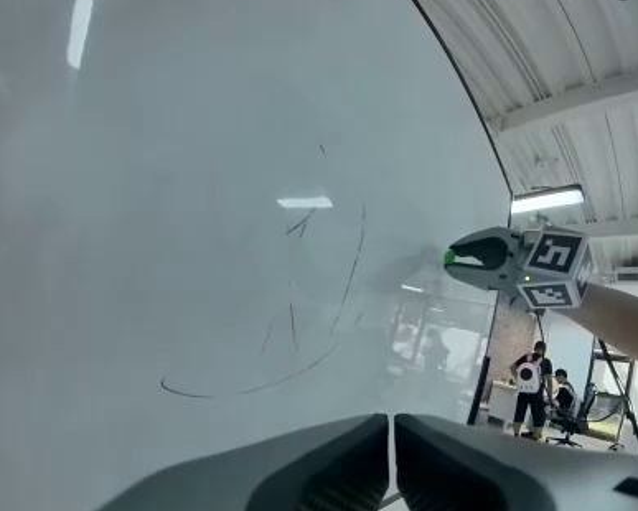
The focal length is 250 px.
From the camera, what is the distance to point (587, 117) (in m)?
1.062

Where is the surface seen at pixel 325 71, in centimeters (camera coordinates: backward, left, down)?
(-26.4, 0.4, -21.1)

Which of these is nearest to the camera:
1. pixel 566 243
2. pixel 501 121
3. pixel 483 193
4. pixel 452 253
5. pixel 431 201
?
pixel 566 243

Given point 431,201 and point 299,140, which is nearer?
point 299,140

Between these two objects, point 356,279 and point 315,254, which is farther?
point 356,279

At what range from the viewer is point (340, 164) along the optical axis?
0.924ft

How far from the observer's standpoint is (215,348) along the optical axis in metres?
0.204

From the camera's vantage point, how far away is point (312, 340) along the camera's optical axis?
0.259 meters

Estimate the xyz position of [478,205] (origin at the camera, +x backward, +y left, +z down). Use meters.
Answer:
(-0.526, -0.382, -0.137)

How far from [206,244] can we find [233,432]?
0.551 ft

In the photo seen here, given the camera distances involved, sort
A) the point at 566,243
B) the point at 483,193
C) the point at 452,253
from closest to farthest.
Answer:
the point at 566,243
the point at 452,253
the point at 483,193

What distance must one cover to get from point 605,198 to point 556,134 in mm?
1039

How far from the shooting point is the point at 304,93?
25.1 centimetres

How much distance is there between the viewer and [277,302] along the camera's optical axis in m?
0.238

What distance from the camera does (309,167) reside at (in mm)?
258

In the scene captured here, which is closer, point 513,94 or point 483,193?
point 483,193

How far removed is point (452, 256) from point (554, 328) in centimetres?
574.2

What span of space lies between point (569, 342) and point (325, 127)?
5.977 metres

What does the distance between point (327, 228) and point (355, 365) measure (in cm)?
17.1

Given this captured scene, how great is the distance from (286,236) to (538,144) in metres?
2.454

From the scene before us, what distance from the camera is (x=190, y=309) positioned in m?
0.195

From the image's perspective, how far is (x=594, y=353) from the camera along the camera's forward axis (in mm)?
2750

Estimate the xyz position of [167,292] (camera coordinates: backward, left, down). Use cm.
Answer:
(-18.7, 11.6, 2.5)
